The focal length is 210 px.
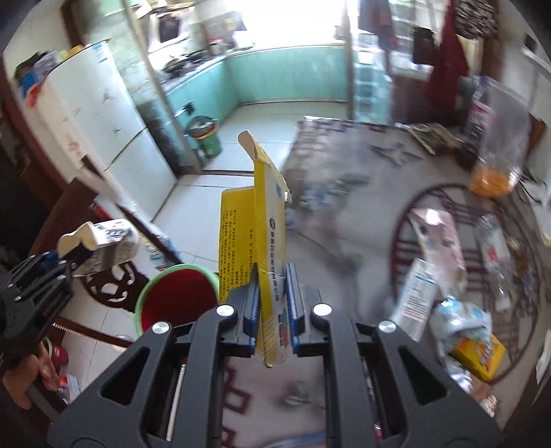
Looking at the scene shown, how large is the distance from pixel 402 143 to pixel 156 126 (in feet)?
5.713

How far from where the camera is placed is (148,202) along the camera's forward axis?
148.1 centimetres

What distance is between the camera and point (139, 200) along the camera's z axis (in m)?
1.387

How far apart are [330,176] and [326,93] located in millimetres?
2223

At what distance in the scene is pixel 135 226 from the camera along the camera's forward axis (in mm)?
500

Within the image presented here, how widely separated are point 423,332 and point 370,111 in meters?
1.090

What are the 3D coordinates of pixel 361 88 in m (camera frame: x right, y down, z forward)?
(0.438, -0.639, 0.860)

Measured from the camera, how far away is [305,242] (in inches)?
13.52

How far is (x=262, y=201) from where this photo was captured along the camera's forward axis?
11.4cm

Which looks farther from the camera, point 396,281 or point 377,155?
point 377,155

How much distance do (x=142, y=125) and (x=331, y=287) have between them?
5.470 feet

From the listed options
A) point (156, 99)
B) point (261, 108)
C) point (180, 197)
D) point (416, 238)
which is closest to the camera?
point (416, 238)

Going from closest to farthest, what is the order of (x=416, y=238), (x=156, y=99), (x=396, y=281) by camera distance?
(x=396, y=281), (x=416, y=238), (x=156, y=99)

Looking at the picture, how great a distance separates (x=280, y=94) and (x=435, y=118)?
6.595 ft

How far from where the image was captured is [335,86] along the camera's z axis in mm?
2009

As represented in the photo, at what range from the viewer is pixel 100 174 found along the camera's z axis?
1.272 ft

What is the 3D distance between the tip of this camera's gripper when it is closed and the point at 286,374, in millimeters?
198

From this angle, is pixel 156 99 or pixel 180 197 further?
pixel 180 197

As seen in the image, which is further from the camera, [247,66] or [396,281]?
[247,66]

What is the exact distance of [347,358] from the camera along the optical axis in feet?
0.166

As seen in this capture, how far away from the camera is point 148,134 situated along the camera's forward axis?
53.40 inches

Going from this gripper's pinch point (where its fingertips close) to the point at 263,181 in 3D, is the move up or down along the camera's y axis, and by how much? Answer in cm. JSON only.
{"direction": "up", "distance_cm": 5.5}

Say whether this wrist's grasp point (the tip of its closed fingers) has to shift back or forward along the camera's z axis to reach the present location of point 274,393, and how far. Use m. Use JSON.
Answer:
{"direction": "forward", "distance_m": 0.079}

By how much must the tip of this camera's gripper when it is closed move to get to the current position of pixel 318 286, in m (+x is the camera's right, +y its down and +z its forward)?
(0.063, 0.066, 0.166)

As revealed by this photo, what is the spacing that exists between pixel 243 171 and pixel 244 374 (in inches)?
61.77

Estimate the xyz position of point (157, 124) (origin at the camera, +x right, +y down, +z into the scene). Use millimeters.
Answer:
(-962, -752, 1444)

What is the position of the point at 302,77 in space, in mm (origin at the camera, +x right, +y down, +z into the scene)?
(326, -1588, 2043)
